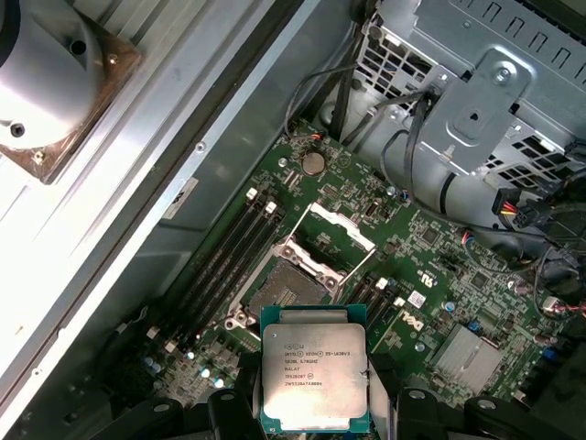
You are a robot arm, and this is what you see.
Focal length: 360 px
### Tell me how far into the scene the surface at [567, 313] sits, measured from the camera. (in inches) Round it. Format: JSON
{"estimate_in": 12}

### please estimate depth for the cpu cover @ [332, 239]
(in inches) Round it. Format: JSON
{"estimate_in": 13}

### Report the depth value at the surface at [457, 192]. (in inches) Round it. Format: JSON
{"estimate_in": 13}

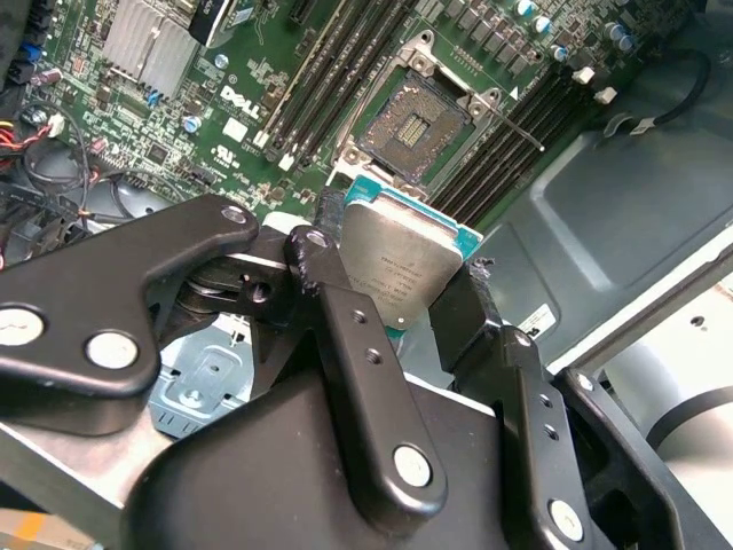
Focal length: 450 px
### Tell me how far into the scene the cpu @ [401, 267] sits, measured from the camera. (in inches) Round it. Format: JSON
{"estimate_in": 6}

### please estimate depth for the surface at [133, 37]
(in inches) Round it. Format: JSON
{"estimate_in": 10}

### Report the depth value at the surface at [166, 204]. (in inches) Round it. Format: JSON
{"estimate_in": 13}

